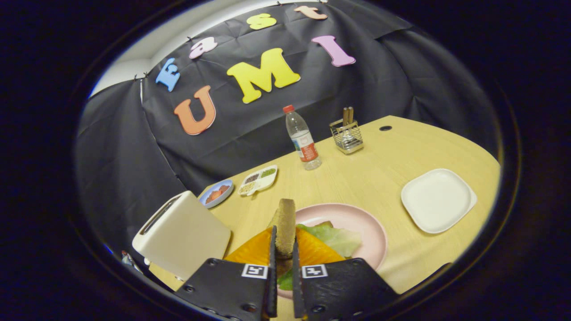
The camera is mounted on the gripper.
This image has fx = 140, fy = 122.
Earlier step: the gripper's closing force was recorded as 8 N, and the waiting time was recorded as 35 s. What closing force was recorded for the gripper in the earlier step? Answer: 8 N
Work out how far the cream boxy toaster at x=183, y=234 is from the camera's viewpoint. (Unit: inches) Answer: 6.4in.
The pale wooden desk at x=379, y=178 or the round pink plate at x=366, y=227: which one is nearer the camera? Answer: The round pink plate.
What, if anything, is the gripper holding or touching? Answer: The gripper is holding a thin, brownish item that resembles a slice of bread.
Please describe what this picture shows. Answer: A gripper is positioned over a pale wooden table set with a pink plate, a white dish, a bottle, a cream-coloured appliance and other items, in front of a dark curtain decorated with colourful letters.
